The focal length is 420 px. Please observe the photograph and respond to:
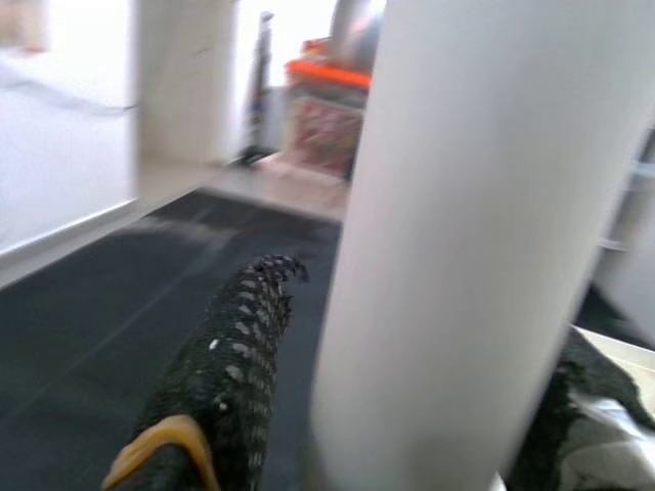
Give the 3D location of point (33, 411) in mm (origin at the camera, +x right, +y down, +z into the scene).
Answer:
(-224, 131, 317)

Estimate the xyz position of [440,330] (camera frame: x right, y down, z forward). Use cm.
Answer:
(1.5, 1.2, 5.5)

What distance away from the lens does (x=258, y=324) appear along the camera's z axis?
69mm

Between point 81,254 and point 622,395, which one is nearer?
point 622,395

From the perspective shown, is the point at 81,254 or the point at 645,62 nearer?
the point at 645,62

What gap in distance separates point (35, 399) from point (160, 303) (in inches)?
6.61

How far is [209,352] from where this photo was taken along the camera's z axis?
6.2 centimetres

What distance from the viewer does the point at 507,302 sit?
53mm

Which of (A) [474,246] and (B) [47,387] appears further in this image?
(B) [47,387]

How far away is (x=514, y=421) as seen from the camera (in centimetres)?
5.8

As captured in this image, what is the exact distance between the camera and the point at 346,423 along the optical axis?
63mm

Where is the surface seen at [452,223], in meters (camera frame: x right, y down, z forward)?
(0.016, -0.002, 0.053)

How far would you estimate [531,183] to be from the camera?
0.167ft

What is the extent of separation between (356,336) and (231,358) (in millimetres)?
19

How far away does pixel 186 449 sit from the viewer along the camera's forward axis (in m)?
0.054

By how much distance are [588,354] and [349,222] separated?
4.2 centimetres

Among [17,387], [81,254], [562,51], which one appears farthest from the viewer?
[81,254]

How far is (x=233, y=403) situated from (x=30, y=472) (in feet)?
1.023

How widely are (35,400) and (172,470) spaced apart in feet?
1.176

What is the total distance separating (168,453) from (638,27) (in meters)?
0.076

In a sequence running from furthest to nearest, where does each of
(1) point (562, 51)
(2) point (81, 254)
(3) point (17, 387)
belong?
(2) point (81, 254) > (3) point (17, 387) > (1) point (562, 51)

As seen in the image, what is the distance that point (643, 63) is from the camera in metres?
0.048

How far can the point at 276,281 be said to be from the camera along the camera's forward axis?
0.082 meters
